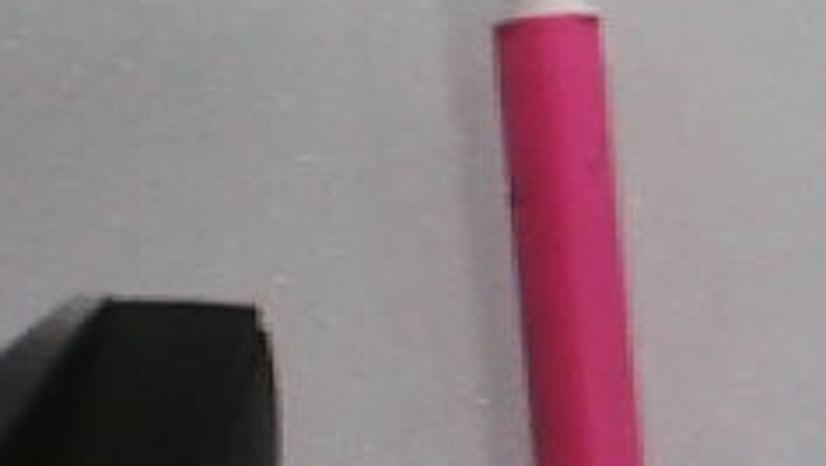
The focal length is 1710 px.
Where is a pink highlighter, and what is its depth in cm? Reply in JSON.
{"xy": [554, 40], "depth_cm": 24.0}
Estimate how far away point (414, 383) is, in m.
0.25
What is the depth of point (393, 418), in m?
0.25
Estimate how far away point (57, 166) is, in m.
0.25
